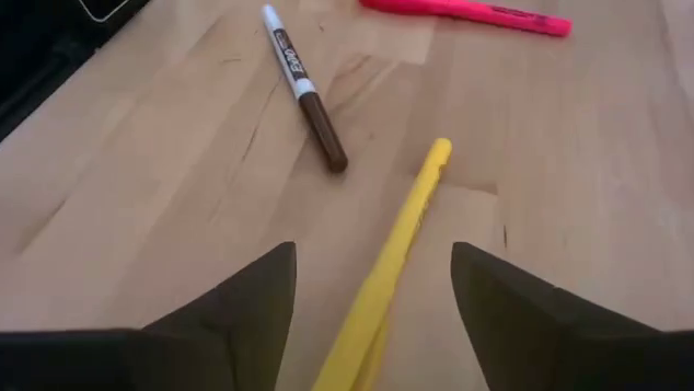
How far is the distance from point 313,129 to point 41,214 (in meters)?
0.127

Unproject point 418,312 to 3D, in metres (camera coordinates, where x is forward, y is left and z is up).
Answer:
(0.131, -0.026, -0.043)

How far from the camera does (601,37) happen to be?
215 mm

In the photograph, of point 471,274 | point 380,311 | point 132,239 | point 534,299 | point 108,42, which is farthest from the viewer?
point 108,42

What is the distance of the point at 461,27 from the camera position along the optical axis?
0.726 feet

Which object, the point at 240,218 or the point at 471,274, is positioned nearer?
the point at 471,274

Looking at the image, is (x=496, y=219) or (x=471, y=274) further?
(x=496, y=219)

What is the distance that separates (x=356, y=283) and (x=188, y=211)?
0.079 metres

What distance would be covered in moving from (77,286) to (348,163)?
12.2 centimetres

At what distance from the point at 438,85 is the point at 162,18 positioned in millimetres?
184

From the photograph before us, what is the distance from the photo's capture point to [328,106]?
0.612ft

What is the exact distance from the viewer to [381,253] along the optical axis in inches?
5.32

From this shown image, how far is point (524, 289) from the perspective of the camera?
0.245 ft

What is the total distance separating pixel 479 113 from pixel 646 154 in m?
0.078

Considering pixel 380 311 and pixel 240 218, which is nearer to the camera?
pixel 380 311

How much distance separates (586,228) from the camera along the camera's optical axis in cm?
14.9

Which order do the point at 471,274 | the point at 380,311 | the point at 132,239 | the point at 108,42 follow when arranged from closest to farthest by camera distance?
the point at 471,274
the point at 380,311
the point at 132,239
the point at 108,42

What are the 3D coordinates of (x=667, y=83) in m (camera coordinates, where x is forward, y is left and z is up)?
(0.194, -0.173, 0.060)

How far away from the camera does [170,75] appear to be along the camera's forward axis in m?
0.201

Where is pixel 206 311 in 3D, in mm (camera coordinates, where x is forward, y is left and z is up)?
(63, 25, -21)

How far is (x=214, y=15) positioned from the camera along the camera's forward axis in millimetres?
232

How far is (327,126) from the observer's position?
0.552 feet

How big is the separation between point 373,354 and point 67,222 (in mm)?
141
